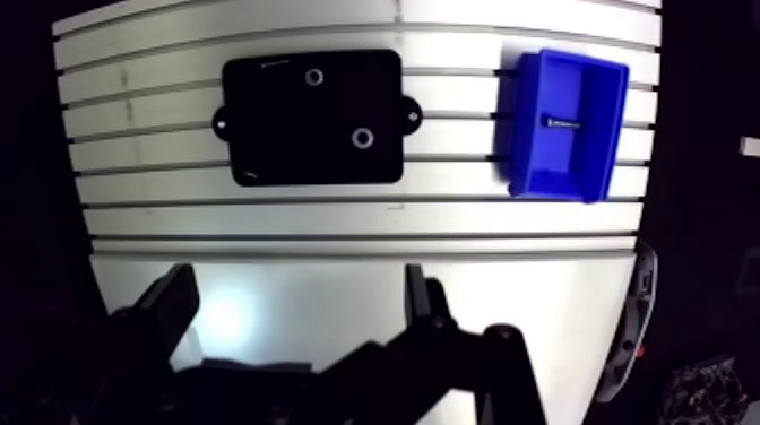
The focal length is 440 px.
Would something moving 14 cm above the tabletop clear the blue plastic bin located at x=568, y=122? yes
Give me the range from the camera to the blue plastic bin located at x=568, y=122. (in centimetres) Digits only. 45.9
